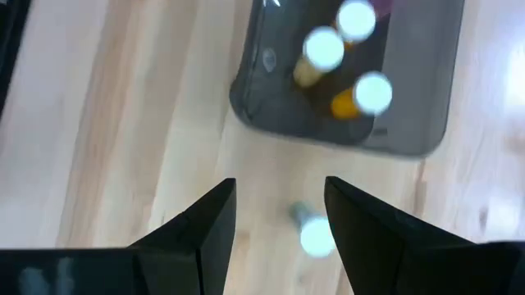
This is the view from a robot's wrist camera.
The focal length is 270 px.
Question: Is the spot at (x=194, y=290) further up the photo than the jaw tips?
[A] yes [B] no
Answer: [B] no

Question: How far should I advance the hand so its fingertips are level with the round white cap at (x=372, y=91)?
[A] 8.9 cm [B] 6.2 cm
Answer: [A] 8.9 cm

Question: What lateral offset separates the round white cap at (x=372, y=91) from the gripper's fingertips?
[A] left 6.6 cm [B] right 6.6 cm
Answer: [B] right 6.6 cm

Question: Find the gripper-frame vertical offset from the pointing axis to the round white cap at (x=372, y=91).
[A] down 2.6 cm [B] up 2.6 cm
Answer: [B] up 2.6 cm

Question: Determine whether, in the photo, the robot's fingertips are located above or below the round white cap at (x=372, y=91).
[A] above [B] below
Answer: [B] below

